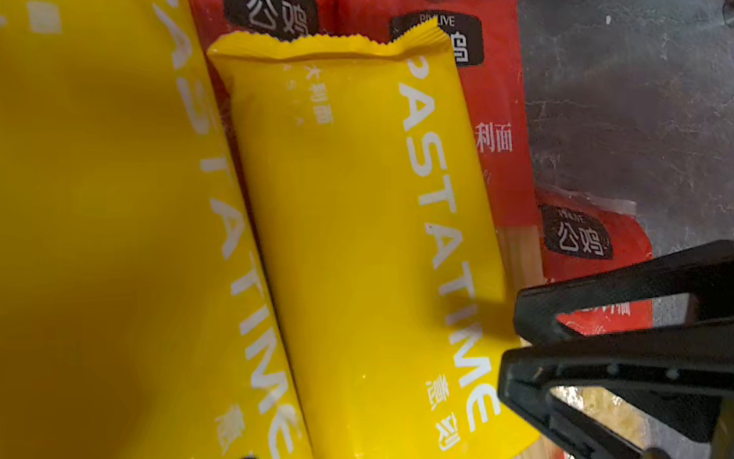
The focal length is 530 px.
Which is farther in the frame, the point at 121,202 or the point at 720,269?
the point at 720,269

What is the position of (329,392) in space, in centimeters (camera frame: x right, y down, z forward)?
(-0.9, 4.4, 16.4)

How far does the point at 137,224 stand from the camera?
121 mm

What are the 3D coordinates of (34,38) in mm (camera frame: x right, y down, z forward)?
(-60, -33, 106)

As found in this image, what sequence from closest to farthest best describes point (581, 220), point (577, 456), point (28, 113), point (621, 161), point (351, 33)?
point (28, 113) < point (577, 456) < point (351, 33) < point (581, 220) < point (621, 161)

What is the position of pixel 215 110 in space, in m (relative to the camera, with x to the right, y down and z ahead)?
(-0.040, -0.031, 0.151)

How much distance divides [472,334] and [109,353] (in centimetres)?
11.5

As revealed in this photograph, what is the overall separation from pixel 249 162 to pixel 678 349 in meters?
0.129

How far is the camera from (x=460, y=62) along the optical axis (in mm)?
214

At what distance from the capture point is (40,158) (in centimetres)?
10.6

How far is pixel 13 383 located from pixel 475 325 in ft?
0.430

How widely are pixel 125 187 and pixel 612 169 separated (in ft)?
1.040

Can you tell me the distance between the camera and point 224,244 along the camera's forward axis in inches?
5.62

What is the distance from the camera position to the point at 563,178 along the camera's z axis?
1.035 feet

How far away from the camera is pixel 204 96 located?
0.145 m

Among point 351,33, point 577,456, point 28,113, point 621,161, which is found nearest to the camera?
point 28,113

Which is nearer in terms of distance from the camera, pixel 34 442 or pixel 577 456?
pixel 34 442

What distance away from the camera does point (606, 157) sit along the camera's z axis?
1.118ft

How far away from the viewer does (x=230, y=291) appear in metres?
0.143

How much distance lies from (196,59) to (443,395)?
0.122 metres

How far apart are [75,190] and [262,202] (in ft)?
0.196

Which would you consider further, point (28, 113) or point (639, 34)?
point (639, 34)

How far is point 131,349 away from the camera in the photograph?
118mm
